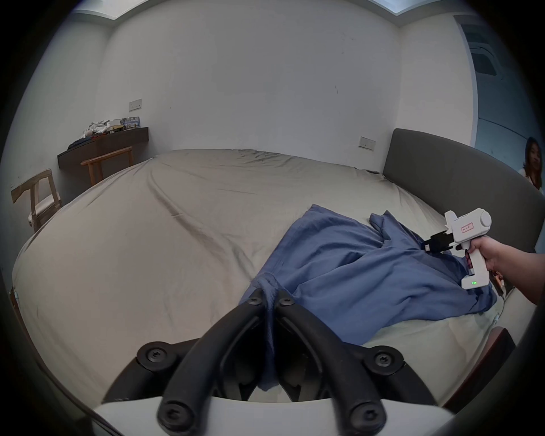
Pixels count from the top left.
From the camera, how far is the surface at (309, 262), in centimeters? Depth: 26.5 centimeters.
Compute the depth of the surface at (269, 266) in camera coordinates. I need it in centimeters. 25.3 centimeters or so.
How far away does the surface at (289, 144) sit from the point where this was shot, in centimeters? Its depth is about 122.5 centimeters.
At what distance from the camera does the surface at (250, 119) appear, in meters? Looks like 1.106 meters.
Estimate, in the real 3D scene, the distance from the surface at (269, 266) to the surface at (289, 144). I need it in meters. roughly 1.195 meters
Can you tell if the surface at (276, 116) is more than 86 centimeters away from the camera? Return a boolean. True
